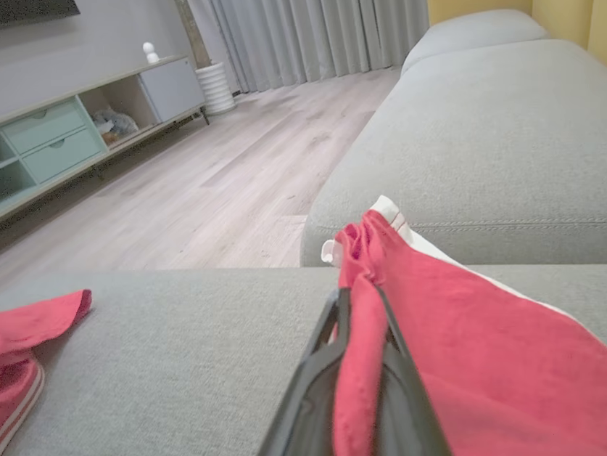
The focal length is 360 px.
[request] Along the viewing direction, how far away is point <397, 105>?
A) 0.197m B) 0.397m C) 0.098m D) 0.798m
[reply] D)
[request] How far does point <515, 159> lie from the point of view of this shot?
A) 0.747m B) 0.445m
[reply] B)
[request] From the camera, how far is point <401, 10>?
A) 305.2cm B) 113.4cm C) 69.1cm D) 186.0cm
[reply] A)
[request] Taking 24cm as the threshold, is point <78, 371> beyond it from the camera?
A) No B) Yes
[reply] B)
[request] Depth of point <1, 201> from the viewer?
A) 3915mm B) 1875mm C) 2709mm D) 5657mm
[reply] B)
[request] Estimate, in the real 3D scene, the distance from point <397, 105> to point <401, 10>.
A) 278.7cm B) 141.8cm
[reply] A)
